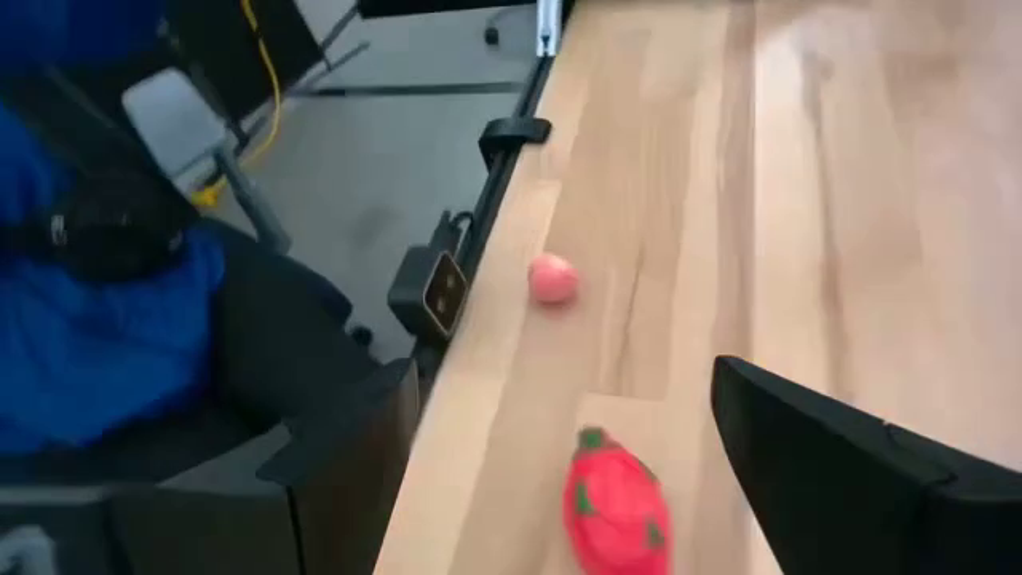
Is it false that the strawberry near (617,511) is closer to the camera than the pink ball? No
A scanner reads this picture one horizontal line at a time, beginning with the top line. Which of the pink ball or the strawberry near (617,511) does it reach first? The pink ball
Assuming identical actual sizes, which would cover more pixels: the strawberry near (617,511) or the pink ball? The strawberry
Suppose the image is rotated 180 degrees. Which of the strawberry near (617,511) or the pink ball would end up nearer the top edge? The strawberry
